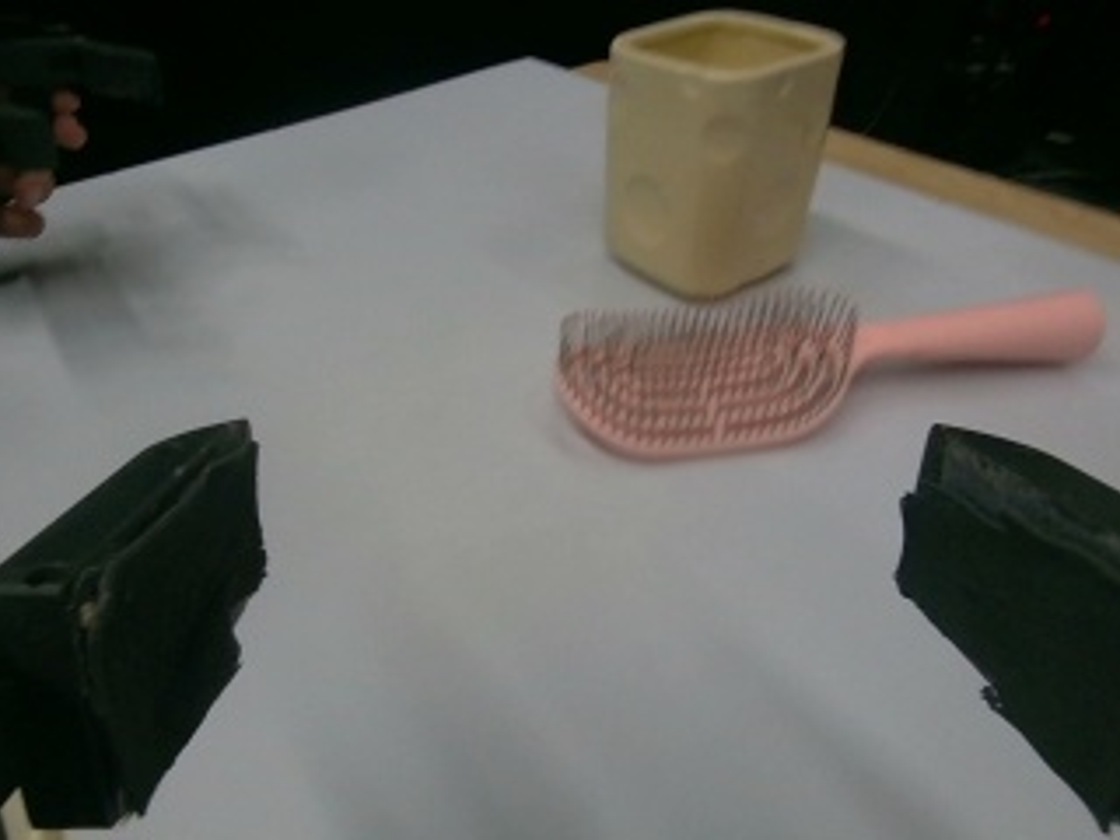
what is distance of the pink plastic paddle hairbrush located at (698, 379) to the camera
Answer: I'd estimate 0.312 metres.
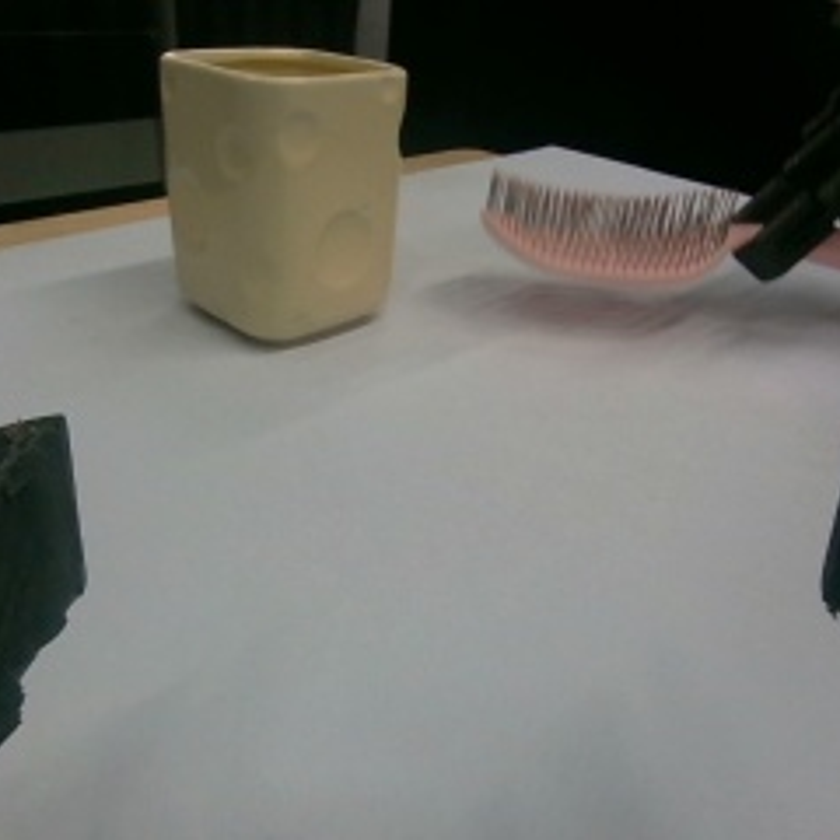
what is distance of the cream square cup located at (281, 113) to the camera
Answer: I'd estimate 0.278 metres.
